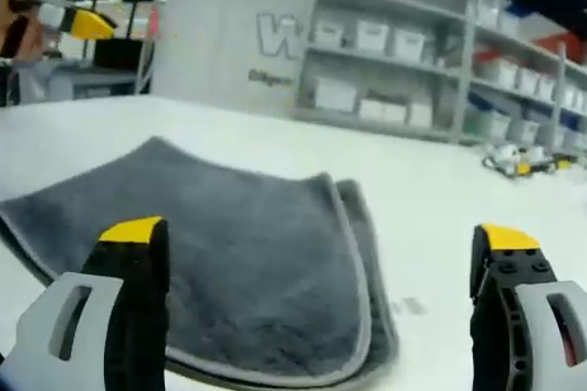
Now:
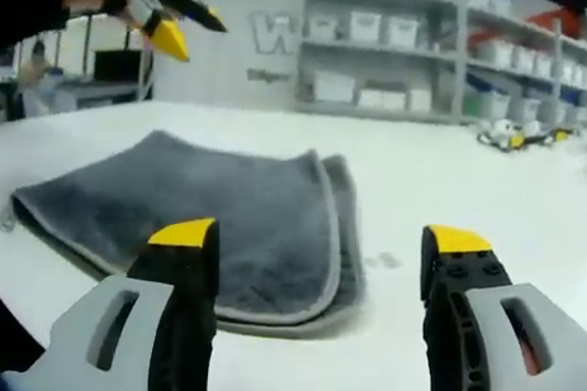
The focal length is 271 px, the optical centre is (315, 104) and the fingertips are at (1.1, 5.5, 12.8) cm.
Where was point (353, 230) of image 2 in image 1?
[377, 272]
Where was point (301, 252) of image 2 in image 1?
[326, 301]
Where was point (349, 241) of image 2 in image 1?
[375, 287]
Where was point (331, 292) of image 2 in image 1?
[364, 350]
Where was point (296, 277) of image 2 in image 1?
[325, 337]
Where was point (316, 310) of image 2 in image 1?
[350, 370]
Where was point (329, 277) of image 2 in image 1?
[360, 333]
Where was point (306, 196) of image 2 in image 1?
[322, 228]
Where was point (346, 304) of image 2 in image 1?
[380, 362]
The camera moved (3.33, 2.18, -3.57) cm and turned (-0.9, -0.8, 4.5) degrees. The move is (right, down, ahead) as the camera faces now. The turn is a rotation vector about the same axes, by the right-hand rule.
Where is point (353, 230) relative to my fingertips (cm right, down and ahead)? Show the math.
Match in image 1: (377, 272)
Lens distortion: too large to triangulate
Estimated depth ~ 23.8 cm
Right of the camera ~ 3.7 cm
Down from the camera ~ 12.2 cm
From the fingertips = (right, down, depth) - fingertips = (3.7, 12.2, 23.8) - (1.1, 5.5, 12.8) = (2.6, 6.7, 11.0) cm
Would closing now pinch that exact spot? no
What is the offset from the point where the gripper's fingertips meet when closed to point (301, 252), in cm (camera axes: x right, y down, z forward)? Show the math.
Match in image 1: (326, 301)
Lens distortion: too large to triangulate
Estimated depth ~ 19.4 cm
Right of the camera ~ -1.1 cm
Down from the camera ~ 11.9 cm
From the fingertips = (right, down, depth) - fingertips = (-1.1, 11.9, 19.4) - (1.1, 5.5, 12.8) = (-2.2, 6.4, 6.6) cm
Would closing now pinch that exact spot? no
